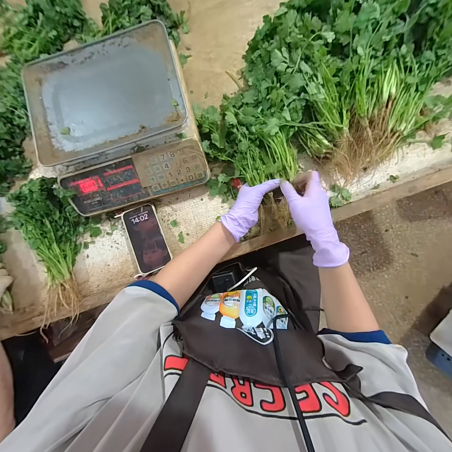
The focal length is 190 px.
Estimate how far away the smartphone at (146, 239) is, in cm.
46.8
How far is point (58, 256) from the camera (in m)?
0.43
